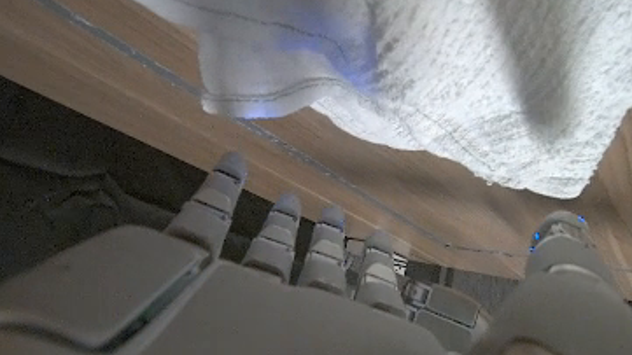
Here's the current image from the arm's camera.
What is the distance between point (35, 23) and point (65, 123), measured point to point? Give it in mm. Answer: roughly 225 mm
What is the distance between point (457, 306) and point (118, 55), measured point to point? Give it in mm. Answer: roughly 348 mm
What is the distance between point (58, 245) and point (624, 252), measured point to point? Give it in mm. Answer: roughly 630 mm
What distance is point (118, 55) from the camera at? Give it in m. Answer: roughly 0.322 m
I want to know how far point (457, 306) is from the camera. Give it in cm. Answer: roughly 34.9 cm
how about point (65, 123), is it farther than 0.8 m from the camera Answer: nope
